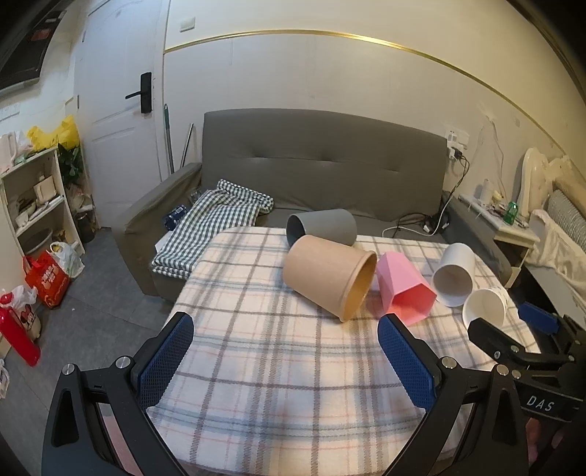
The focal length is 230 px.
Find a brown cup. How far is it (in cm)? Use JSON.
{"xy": [330, 273], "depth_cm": 22.6}
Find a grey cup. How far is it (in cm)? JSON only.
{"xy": [334, 225], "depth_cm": 33.5}
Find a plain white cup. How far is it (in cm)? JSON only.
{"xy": [452, 280], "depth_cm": 28.7}
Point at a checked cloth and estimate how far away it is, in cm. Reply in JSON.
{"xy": [184, 248], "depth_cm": 67.3}
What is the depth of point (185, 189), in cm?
90.7
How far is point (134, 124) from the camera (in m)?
0.965
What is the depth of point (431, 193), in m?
0.870
